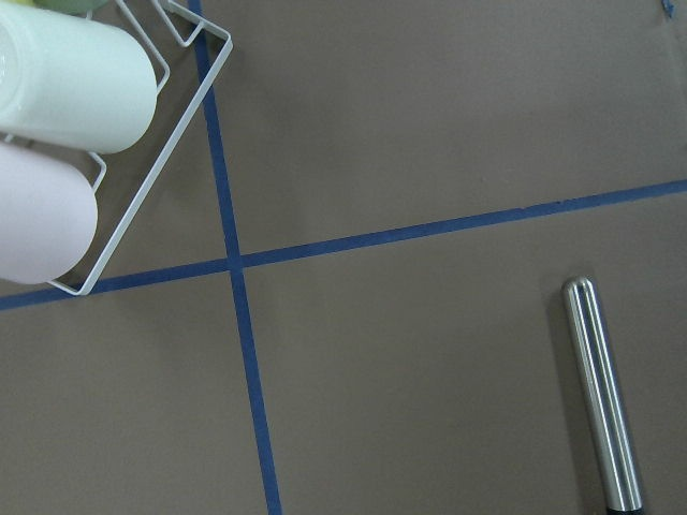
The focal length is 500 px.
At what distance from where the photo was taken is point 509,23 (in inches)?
16.53

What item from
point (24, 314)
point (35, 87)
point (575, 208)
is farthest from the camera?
point (575, 208)

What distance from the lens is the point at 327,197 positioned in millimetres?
394

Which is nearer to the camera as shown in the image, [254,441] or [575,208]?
[254,441]

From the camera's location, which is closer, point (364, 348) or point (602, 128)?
point (364, 348)

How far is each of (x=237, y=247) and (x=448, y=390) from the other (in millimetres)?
196

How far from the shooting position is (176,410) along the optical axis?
369 millimetres

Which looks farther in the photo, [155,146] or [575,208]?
[575,208]

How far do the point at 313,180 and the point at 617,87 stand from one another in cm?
27.1

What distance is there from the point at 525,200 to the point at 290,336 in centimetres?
21.9

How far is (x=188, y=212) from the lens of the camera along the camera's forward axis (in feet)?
1.258

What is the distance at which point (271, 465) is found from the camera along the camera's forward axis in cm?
37.1

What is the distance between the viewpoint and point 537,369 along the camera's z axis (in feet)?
1.293

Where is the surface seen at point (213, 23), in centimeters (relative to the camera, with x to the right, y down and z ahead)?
(-10.5, -19.0, 39.9)

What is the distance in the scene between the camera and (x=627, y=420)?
39.4 cm

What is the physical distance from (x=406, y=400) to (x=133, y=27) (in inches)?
14.24

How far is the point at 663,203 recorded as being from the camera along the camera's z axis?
0.416m

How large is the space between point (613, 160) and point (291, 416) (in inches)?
13.19

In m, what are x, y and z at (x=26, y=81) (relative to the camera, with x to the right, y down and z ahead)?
(-0.146, -0.082, 0.227)

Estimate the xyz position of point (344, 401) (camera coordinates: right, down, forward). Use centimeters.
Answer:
(0.0, 10.8, 38.0)

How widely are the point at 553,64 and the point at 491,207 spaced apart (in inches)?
5.35

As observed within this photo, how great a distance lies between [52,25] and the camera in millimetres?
243

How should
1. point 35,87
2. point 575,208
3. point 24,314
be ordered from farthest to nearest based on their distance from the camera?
point 575,208, point 24,314, point 35,87
